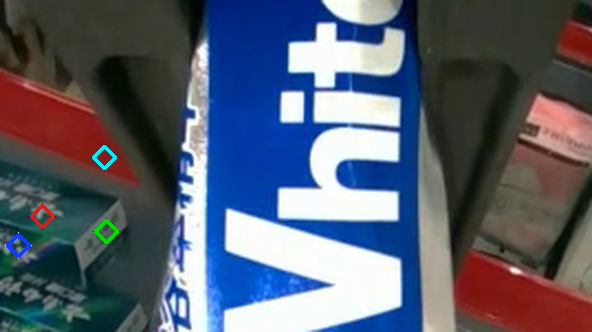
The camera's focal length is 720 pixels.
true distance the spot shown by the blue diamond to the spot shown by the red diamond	2.5 cm
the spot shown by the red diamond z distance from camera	45.0 cm
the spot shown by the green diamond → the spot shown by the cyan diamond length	4.5 cm
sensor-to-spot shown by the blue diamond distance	45.5 cm
